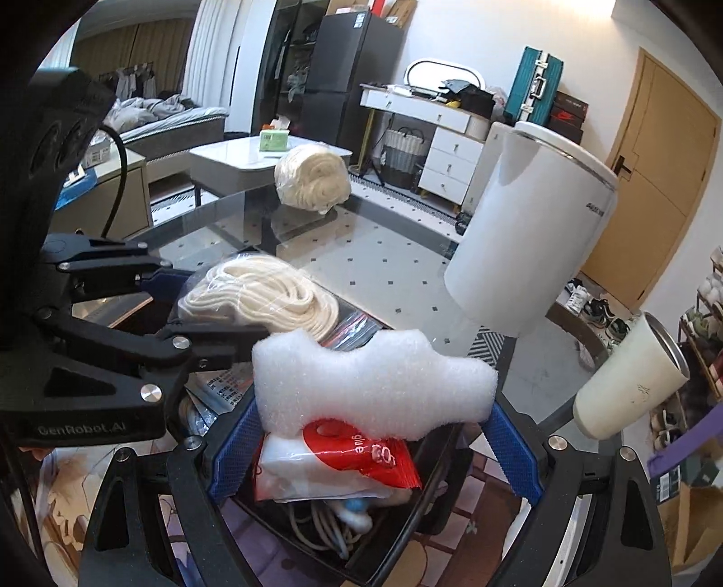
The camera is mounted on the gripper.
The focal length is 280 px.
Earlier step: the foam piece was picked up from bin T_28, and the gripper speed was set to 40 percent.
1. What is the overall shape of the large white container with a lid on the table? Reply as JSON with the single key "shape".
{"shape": "cylinder"}
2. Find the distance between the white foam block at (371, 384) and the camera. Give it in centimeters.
9.4
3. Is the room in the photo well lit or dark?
The room is well lit, with a bright patch of light high on the wall.
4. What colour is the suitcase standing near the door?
Teal green
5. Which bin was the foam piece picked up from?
Bin T_28
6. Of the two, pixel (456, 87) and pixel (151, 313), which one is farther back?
pixel (456, 87)
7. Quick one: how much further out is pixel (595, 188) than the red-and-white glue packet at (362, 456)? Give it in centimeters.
8.8
